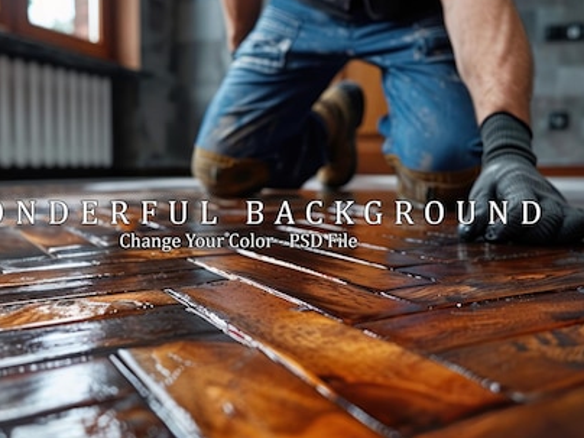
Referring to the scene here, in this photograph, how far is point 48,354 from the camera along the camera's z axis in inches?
13.4

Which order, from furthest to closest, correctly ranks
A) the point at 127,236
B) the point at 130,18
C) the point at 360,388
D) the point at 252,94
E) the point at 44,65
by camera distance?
1. the point at 130,18
2. the point at 44,65
3. the point at 252,94
4. the point at 127,236
5. the point at 360,388

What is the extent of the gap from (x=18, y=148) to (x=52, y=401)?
277cm

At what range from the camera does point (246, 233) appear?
0.89 m

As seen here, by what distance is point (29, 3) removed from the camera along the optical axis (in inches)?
115

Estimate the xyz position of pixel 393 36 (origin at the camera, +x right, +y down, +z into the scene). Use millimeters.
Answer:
(225, -406, 1422)

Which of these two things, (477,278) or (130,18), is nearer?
(477,278)

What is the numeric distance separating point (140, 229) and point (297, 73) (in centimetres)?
71

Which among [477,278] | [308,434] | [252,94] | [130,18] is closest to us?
[308,434]

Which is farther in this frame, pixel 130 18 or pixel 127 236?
pixel 130 18

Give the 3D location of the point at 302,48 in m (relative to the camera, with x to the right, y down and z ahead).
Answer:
(0.02, -0.40, 1.48)

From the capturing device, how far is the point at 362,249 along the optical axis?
76 cm

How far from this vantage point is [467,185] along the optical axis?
4.46ft

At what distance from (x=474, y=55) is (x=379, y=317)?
2.35ft

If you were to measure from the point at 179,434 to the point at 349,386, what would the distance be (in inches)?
3.6

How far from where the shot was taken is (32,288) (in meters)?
0.52

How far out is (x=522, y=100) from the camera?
967 mm

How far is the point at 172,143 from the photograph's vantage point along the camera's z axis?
3.86 meters

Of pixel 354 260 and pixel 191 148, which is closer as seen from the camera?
pixel 354 260

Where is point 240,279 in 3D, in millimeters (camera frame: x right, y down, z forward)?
(-47, 55, 563)

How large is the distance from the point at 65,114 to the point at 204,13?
123 centimetres

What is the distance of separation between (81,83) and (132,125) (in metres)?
0.51

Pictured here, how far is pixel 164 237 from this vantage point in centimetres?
84
